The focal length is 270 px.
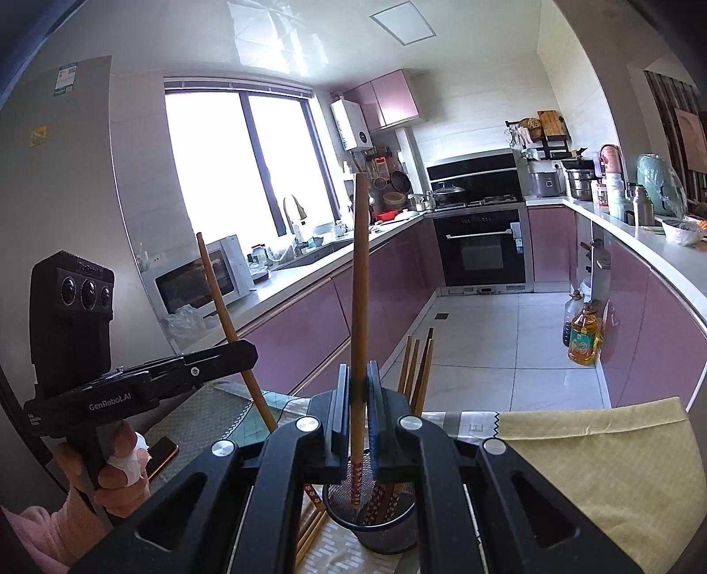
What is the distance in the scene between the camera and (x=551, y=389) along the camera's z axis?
3.500 ft

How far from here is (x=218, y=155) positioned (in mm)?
1356

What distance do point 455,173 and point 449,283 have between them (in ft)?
3.485

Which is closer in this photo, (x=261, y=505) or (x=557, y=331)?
(x=261, y=505)

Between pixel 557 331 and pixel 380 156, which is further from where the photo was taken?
pixel 380 156

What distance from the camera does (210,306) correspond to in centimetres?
88.0

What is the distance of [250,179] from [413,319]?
154.2 centimetres

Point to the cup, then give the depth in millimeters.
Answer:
[385, 534], 165 millimeters

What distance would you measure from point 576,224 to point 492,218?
70.6cm

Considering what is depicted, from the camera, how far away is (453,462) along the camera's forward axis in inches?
2.37

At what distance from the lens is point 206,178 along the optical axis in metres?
1.308

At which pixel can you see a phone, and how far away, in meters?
(161, 451), 0.375 meters

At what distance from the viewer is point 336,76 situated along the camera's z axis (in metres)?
1.805

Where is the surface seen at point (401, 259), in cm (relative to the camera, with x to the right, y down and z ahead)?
(32.0, -31.7, 184.4)

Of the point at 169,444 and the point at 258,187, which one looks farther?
the point at 258,187

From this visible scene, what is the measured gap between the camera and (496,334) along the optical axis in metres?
1.653

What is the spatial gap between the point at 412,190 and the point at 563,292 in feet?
5.844

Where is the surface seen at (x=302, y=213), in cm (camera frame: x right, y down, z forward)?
(-29.9, -51.6, 144.8)

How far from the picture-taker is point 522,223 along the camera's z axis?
1765 mm
